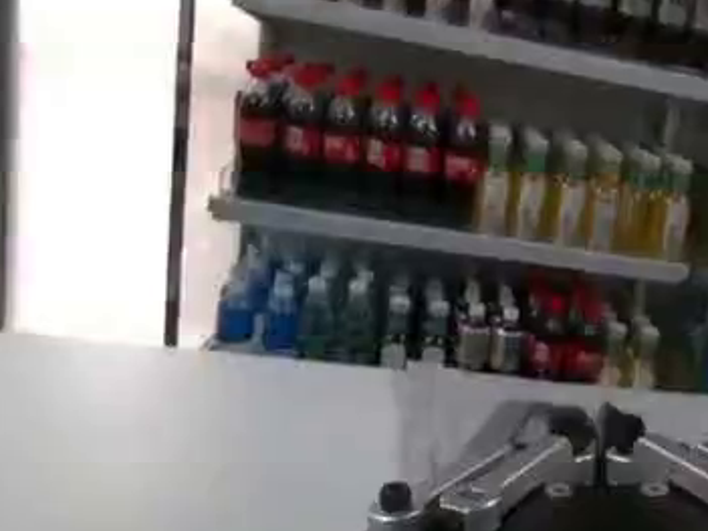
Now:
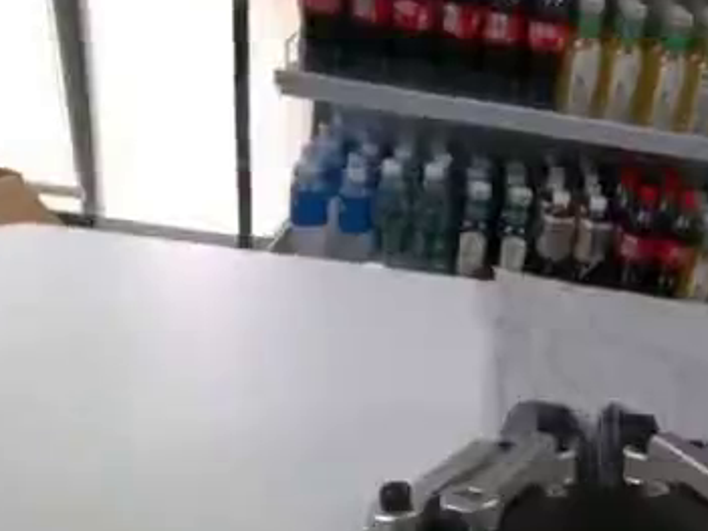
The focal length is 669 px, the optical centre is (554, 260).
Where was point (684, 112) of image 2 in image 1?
[585, 231]
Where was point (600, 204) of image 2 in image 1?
[512, 315]
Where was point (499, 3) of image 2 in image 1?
[418, 138]
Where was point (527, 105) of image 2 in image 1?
[444, 227]
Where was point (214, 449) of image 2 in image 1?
[184, 486]
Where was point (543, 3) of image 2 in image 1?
[458, 138]
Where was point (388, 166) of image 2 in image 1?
[313, 283]
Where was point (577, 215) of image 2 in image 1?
[492, 324]
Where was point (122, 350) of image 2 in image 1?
[102, 421]
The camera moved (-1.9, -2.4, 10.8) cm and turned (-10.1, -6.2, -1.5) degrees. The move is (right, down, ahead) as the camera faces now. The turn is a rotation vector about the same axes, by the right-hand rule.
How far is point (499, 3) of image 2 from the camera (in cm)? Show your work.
Match in image 1: (418, 138)
Lens distortion: small
Corrected for the turn = (418, 138) rotated by (10.1, 6.2, 1.5) degrees = (492, 11)
Parallax in y = 11 - 3 = 8 px, too small to triangulate
Depth by eye: about 105.1 cm
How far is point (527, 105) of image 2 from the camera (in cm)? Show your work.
Match in image 1: (444, 227)
Lens distortion: small
Corrected for the turn = (444, 227) rotated by (10.1, 6.2, 1.5) degrees = (518, 106)
Parallax in x = 518 - 527 = -9 px, too small to triangulate
Depth by eye: about 110.5 cm
